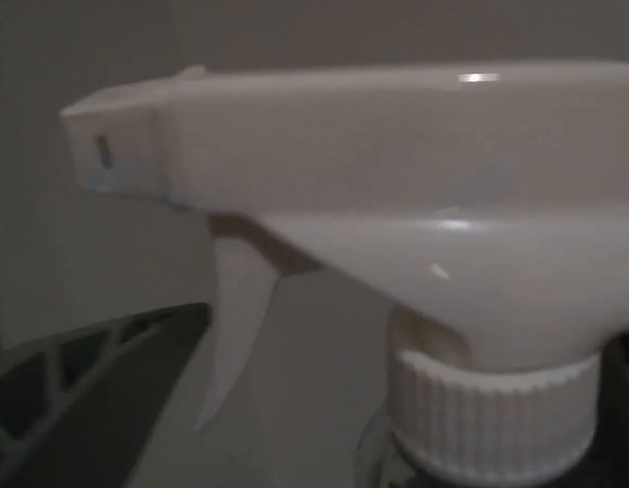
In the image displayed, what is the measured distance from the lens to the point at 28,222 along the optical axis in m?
0.30

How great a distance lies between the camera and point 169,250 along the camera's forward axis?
414 mm

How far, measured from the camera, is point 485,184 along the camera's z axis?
72 millimetres

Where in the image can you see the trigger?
(234, 341)

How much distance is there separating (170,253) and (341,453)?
257 mm

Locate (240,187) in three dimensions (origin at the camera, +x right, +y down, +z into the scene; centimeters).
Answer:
(-1.1, -0.8, 7.9)

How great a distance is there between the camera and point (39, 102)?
301 millimetres

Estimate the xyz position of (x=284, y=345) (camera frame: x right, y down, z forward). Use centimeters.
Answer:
(-2.8, 9.4, 48.9)

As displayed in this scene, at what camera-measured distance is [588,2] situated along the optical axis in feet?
1.03

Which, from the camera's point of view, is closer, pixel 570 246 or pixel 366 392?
pixel 570 246

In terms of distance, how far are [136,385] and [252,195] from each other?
4.5 cm

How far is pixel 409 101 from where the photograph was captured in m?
0.07

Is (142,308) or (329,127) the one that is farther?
(142,308)

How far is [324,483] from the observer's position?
1.751 feet

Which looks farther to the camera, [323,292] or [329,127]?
[323,292]

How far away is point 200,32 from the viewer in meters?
0.41

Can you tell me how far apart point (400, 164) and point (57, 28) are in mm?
316

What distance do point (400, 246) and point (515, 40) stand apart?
0.32 meters
